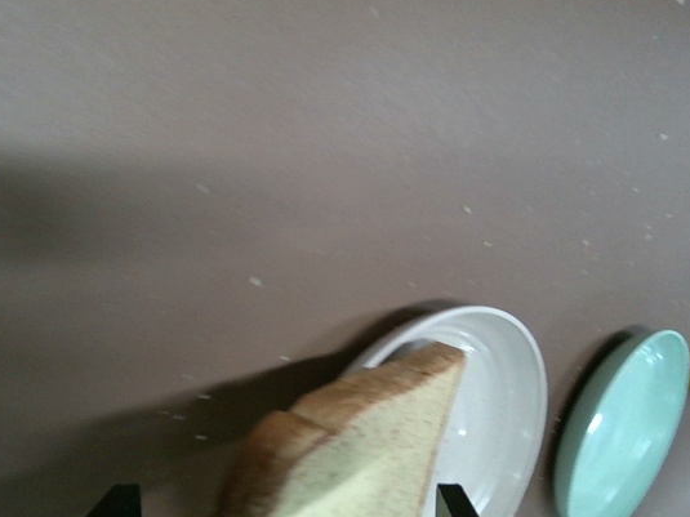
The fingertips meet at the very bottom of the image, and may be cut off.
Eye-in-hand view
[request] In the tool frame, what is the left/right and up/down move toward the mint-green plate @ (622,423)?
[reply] right: 29.2 cm, down: 7.4 cm
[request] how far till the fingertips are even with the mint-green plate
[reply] 29.6 cm
